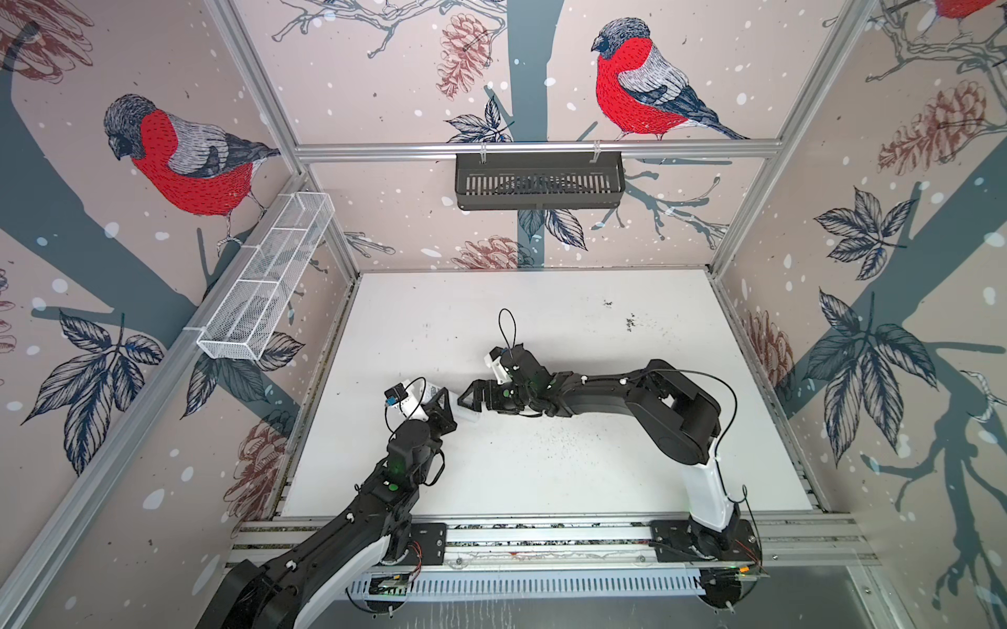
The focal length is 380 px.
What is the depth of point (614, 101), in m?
0.912
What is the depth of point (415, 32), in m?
0.803
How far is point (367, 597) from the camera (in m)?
0.703
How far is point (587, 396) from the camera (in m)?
0.642
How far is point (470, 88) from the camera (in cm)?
88.8
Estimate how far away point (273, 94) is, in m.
0.863
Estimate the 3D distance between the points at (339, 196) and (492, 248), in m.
0.475
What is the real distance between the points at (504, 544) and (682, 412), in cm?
47.4
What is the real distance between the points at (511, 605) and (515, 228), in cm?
92.4
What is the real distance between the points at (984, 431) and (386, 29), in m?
1.224
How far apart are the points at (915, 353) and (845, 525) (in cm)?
39.7
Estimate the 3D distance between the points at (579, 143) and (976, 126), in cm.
66.9
